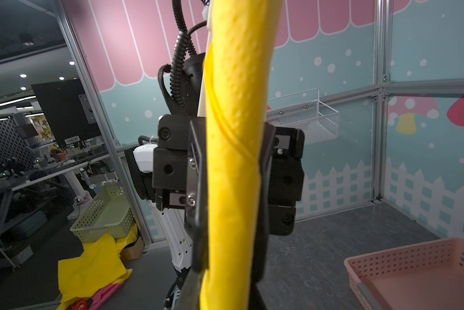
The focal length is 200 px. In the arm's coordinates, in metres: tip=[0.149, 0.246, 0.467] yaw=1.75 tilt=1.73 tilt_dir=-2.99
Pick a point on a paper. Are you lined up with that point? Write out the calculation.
Paper: at (236, 171)
Going straight down, the gripper lands at: (218, 268)
Gap right in the picture ≈ 0.016 m
Gap up in the picture ≈ -0.027 m, after correcting for the viewing angle (in raw pixels, the point is above the landing spot)
Picture right, in the arm's axes = (cos(yaw), sin(yaw)) = (cos(1.75), sin(1.75)) = (-0.178, 0.984)
Picture up, in the arm's axes = (-sin(yaw), cos(yaw)) = (-0.984, -0.178)
Move = gap right · picture right + gap up · picture up = 0.016 · (-0.178, 0.984) + (-0.027) · (-0.984, -0.178) = (0.024, 0.021) m
New position = tip + move = (0.149, 0.246) + (0.024, 0.021) = (0.173, 0.267) m
Length of the move = √(0.024² + 0.021²) = 0.032 m
Lined up (within 0.02 m)? 0.032 ≥ 0.02, so no
